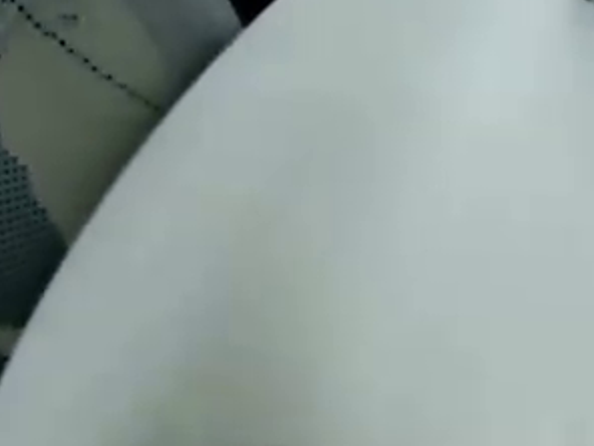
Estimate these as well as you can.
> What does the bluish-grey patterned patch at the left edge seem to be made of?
Possibly mesh or woven fabric
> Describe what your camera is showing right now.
A large, pale surface with a curved edge fills most of the view, with a beige area, a dotted dark line and a bluish-grey patterned patch at the left.
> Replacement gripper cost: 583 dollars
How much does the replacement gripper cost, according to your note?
The replacement gripper costs 583 dollars.
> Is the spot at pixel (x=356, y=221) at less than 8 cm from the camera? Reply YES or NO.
NO
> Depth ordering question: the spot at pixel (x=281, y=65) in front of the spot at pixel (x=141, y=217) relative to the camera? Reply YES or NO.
NO
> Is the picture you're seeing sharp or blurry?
It is rather blurry, with little fine detail visible.
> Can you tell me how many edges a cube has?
Twelve edges
